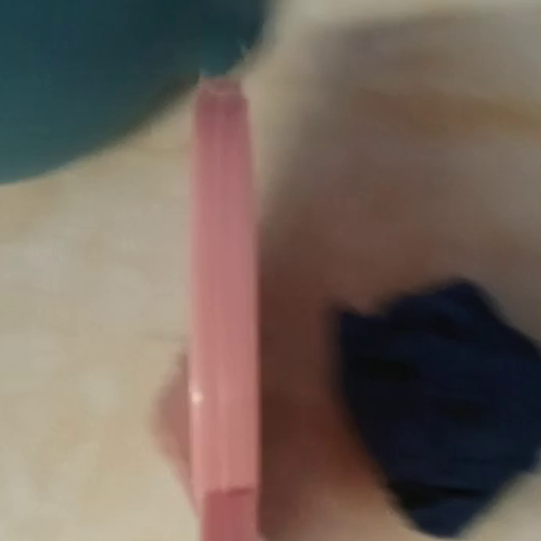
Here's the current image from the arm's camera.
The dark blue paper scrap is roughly four centimetres across.
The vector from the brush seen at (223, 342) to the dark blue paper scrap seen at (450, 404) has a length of eight centimetres.
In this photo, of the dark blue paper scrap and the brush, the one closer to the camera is the brush.
